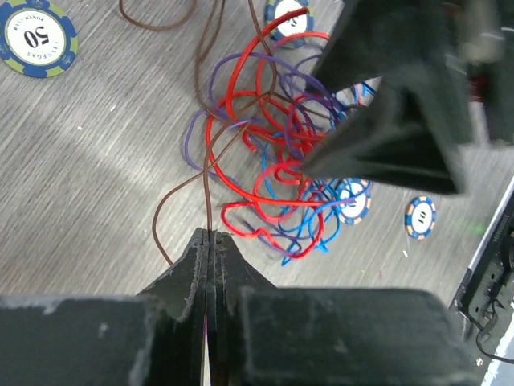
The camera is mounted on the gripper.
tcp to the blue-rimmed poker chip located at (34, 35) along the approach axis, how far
9.5 cm
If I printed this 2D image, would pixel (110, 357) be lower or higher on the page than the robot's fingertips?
lower
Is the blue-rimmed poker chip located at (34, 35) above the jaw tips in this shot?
yes
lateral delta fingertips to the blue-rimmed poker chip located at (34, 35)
9.3 cm left
